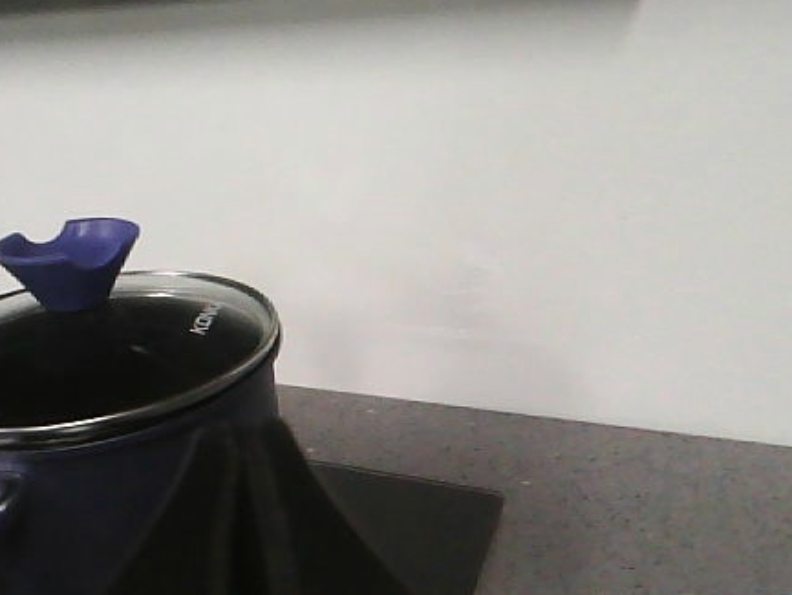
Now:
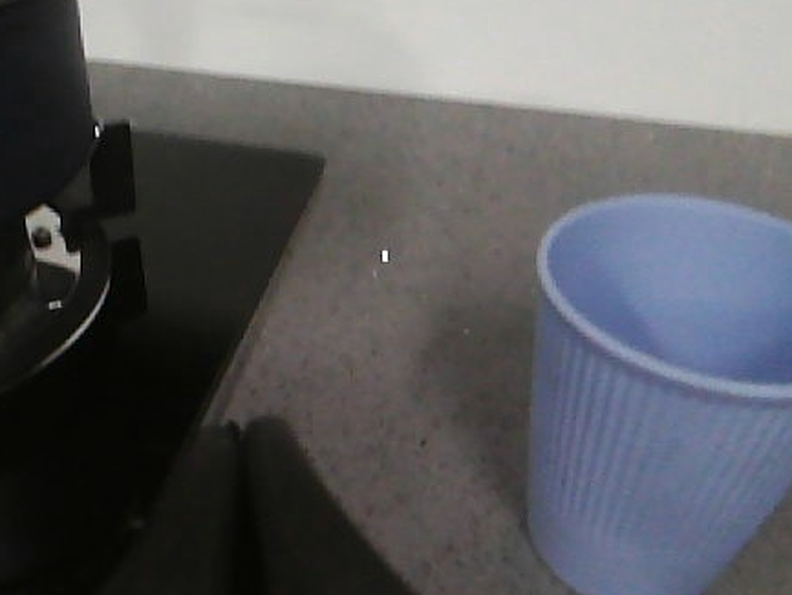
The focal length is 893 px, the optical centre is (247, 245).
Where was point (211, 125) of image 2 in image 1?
[384, 453]
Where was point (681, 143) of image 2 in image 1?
out of view
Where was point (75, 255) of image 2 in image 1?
out of view
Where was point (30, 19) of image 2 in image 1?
[242, 400]
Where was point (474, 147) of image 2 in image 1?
[657, 484]
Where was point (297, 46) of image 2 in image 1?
[464, 374]
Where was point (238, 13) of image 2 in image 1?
[406, 344]
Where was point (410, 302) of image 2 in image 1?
out of view
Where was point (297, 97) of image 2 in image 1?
[467, 424]
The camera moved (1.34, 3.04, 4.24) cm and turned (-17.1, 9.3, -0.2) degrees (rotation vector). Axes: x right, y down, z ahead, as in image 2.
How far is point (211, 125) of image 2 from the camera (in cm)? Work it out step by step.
In image 1: (384, 453)
Lens distortion: small
Without the rotation = (384, 453) rotated by (17.1, -9.3, 0.2) degrees = (235, 182)
Disparity in y = 182 − 125 = 57 px
Pixels from centre = 182 − 245 = -63 px
Depth = (focal length × move down − pixels from centre × move ahead) / disparity = (893 × 3.04 − (-63) × 4.24) / 57 = (2714.72 − (-267.12)) / 57 = 2981.84 / 57 = 52.3 cm
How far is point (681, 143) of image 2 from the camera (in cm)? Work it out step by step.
In image 1: out of view, so can't triangulate
Depth by eye ≈ 50.0 cm
